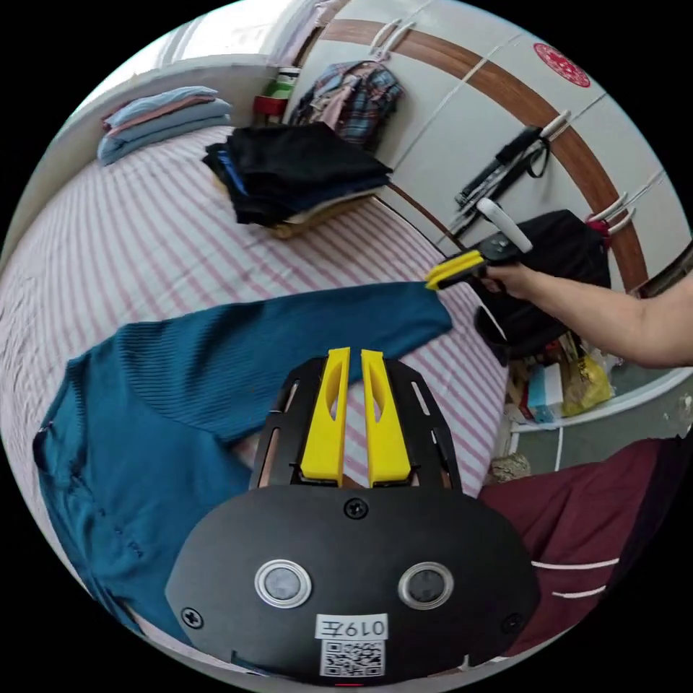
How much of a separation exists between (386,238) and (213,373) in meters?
0.515

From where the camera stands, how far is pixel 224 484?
8.22 inches

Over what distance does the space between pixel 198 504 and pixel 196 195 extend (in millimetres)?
658

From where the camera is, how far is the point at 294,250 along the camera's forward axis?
39.1 cm

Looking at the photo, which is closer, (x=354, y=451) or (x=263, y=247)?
(x=354, y=451)

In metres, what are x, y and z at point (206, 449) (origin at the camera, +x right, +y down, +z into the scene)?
(-0.193, 0.133, 0.215)

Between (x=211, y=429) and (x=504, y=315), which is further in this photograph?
(x=504, y=315)

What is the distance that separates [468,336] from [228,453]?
0.613m

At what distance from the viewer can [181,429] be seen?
0.702ft

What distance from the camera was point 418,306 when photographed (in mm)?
452

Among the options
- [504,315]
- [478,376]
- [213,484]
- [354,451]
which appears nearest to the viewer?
[213,484]

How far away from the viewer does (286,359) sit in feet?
1.016

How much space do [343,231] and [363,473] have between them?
526 millimetres

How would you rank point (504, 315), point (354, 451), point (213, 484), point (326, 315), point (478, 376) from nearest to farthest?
point (213, 484), point (354, 451), point (326, 315), point (478, 376), point (504, 315)

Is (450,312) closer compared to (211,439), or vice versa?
(211,439)

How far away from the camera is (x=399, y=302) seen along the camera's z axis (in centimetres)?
43.7

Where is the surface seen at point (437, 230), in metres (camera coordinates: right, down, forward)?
(0.577, -0.795, 1.139)

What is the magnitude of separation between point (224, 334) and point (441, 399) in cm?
43.4

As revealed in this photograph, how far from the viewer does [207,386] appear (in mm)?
250

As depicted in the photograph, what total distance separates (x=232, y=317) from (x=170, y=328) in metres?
0.108

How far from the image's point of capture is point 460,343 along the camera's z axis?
495 millimetres

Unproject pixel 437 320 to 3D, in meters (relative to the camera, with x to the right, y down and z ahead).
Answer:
(0.213, -0.074, 0.464)

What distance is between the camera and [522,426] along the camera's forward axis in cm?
154.4
